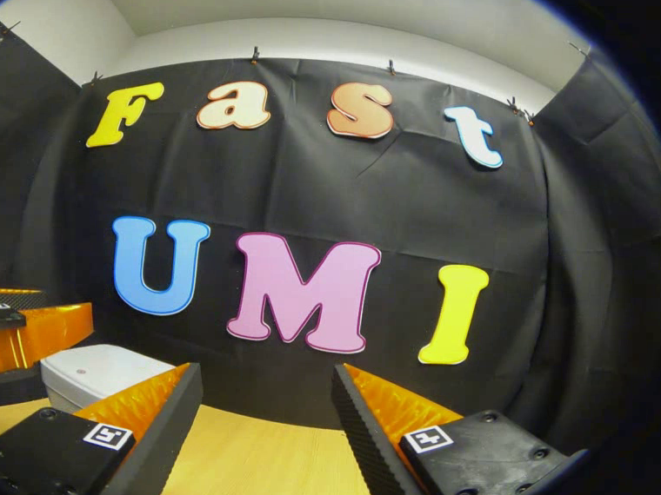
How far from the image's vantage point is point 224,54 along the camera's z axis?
807 millimetres

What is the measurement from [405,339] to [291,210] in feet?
1.550

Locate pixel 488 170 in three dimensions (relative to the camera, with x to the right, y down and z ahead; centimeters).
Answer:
(53.9, -28.1, 77.7)

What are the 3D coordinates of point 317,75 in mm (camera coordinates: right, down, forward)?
(-2, -691, 815)

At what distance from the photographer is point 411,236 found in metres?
0.697

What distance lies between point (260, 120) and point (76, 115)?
72.5cm

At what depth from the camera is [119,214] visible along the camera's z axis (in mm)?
623

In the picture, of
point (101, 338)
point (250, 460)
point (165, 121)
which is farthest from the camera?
point (165, 121)

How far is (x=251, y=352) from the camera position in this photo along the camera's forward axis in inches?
25.12

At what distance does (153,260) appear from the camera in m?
0.644

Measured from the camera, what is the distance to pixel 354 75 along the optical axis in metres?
0.827

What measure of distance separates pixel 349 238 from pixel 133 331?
67.3 centimetres

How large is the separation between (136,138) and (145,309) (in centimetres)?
62.1

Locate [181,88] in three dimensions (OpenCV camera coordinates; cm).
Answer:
(-47.1, -65.2, 71.4)

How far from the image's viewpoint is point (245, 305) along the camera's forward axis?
2.091 ft

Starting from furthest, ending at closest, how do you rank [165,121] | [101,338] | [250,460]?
[165,121] → [101,338] → [250,460]

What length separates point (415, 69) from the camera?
898 millimetres

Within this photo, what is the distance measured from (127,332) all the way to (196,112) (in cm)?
81.8

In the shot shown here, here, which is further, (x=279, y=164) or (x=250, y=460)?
(x=279, y=164)

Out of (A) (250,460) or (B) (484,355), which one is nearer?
(A) (250,460)

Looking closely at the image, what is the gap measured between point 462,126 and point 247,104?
2.421 feet

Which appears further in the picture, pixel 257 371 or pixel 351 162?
pixel 351 162

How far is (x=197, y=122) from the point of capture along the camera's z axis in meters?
0.723
